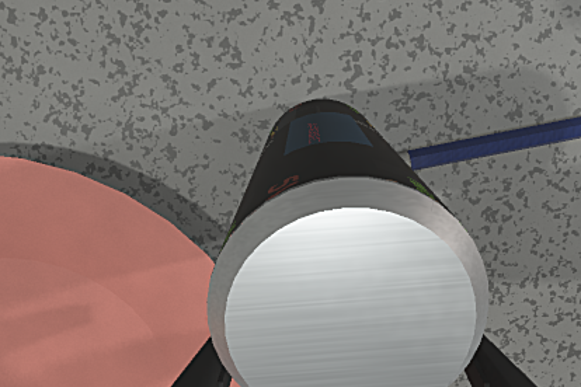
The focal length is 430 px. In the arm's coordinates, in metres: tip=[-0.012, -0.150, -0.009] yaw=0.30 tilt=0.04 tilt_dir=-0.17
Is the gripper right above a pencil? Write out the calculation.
Pencil: at (526, 138)
Going straight down, the gripper lands at: (334, 253)
Error right in the image ≈ 0.087 m
Error up in the image ≈ 0.062 m
Image right, in the arm's axes = (cos(yaw), sin(yaw)) = (cos(0.30), sin(0.30)) = (0.955, 0.296)
Image up, in the arm's axes = (-sin(yaw), cos(yaw)) = (-0.296, 0.955)
Move = error right × image right + error up × image up = 0.087 × (0.955, 0.296) + 0.062 × (-0.296, 0.955) = (0.065, 0.085) m
Goal = tip + move = (-0.012, -0.150) + (0.065, 0.085) = (0.053, -0.065) m
Distance to move = √(0.065² + 0.085²) = 0.107 m
Lined up (within 0.02 m)? 0.107 ≥ 0.02, so no
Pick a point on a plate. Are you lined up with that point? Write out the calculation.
Plate: at (25, 293)
Going straight down, the gripper lands at: (334, 253)
Error right in the image ≈ -0.157 m
Error up in the image ≈ -0.017 m
Image right, in the arm's axes = (cos(yaw), sin(yaw)) = (cos(0.30), sin(0.30)) = (0.955, 0.296)
Image up, in the arm's axes = (-sin(yaw), cos(yaw)) = (-0.296, 0.955)
Move = error right × image right + error up × image up = -0.157 × (0.955, 0.296) + (-0.017) × (-0.296, 0.955) = (-0.145, -0.063) m
Goal = tip + move = (-0.012, -0.150) + (-0.145, -0.063) = (-0.157, -0.213) m
Distance to move = √((-0.145)² + (-0.063)²) = 0.158 m
Lined up (within 0.02 m)? 0.158 ≥ 0.02, so no
